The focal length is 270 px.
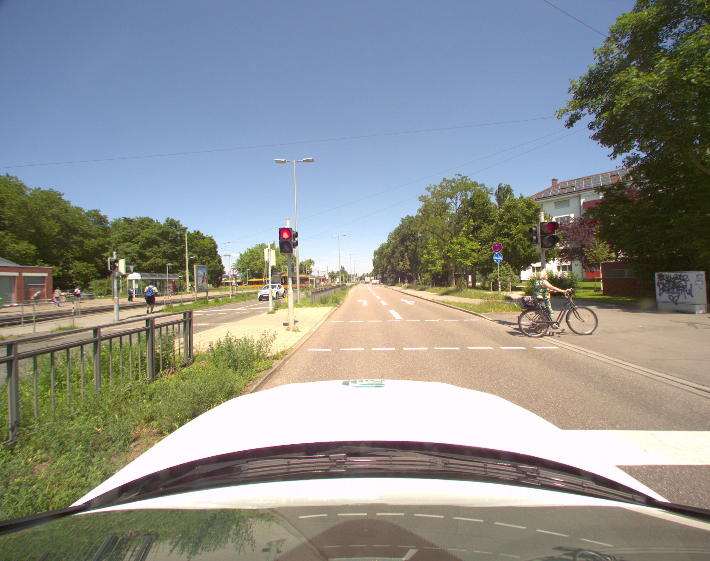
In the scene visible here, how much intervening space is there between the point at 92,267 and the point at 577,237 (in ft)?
302

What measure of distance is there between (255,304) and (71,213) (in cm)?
7447

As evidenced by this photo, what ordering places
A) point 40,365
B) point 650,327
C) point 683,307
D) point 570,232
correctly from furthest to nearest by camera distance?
1. point 570,232
2. point 683,307
3. point 650,327
4. point 40,365

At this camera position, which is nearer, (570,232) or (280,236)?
(280,236)

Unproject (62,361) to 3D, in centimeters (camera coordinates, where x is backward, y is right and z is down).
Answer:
(-585, -656, 179)

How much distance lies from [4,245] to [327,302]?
195 feet

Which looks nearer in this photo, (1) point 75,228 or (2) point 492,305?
(2) point 492,305

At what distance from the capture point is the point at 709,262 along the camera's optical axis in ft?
31.0

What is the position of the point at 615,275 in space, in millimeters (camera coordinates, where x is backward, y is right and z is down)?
(-17945, 17280, -208)

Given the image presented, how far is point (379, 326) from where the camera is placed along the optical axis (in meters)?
8.55

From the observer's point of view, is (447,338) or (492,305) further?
(492,305)

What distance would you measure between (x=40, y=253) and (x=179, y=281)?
95.7ft

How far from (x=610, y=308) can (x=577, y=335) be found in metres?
5.96

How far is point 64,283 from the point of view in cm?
5783

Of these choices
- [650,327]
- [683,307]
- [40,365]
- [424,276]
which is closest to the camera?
[40,365]

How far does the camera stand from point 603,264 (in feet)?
59.3

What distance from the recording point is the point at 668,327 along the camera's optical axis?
674cm

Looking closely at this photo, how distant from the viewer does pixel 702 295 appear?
1024 cm

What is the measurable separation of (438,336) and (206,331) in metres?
6.85

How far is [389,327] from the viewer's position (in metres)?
8.43

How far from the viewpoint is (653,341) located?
571 cm

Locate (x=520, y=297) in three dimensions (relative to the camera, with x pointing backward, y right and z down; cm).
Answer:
(-703, 423, 48)

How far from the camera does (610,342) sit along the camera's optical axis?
5924 millimetres
